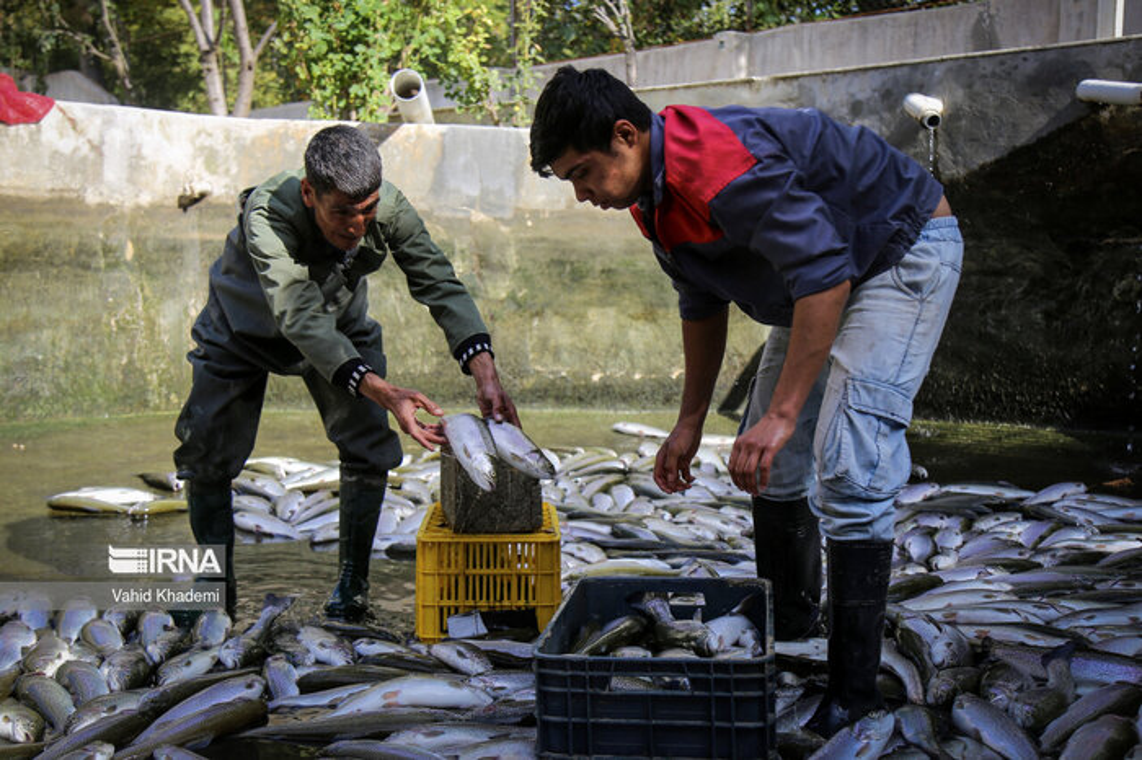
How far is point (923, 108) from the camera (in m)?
6.992
